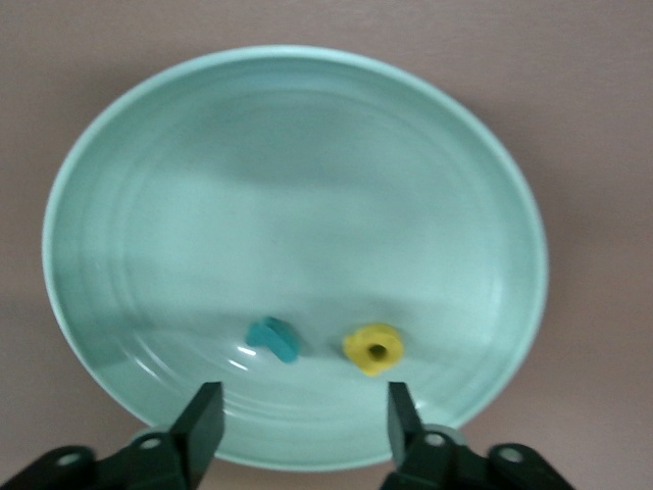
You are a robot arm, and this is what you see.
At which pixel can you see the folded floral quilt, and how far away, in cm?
not visible
How distant is pixel (184, 290) from the green plate at (296, 256), in cm?
5.5 centimetres
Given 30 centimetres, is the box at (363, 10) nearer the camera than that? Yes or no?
not in frame
